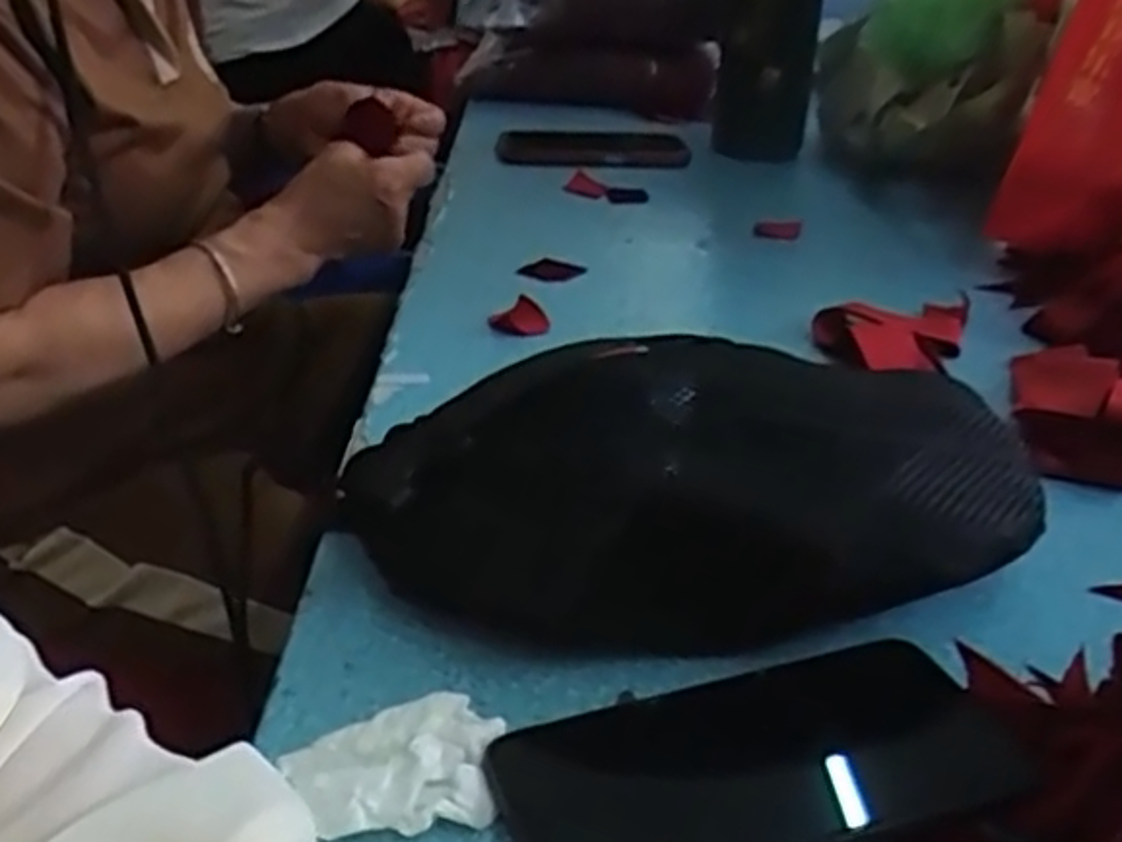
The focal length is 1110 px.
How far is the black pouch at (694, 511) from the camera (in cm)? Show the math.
Opposite edges: (339, 489), (1044, 489)
Real size ≈ 28.3 cm
Apparent size = 1044 − 339 = 705 px
Distance = focal length × real size ÷ apparent size = 1110 × 28.3 ÷ 705 = 44.6 cm
